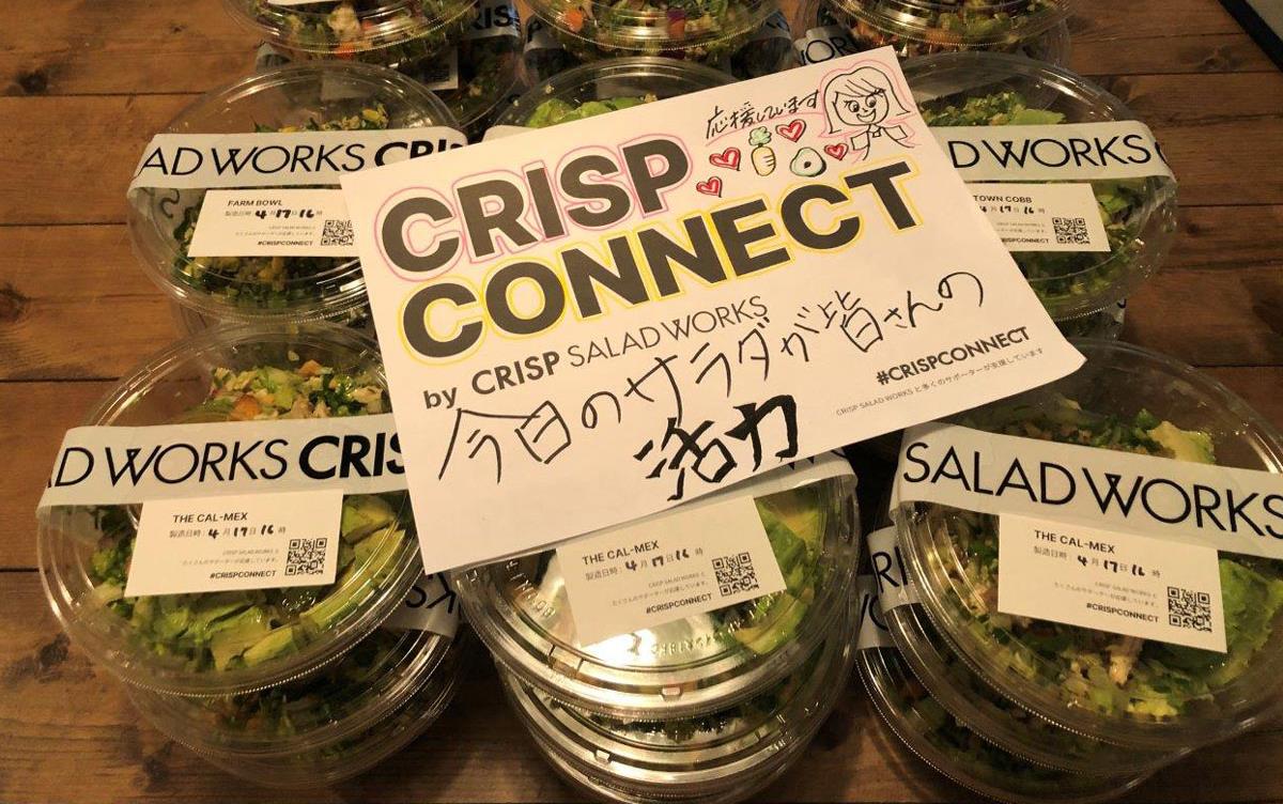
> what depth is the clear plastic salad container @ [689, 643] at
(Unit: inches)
18.1 in
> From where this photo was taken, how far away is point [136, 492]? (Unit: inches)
18.9 in
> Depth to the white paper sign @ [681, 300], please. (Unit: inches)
19.6 in
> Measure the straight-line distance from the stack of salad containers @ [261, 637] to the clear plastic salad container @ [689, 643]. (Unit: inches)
7.5 in
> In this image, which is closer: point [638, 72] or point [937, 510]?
Point [937, 510]
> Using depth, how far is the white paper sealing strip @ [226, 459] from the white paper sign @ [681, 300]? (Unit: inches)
9.0 in
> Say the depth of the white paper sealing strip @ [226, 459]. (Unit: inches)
19.1 in
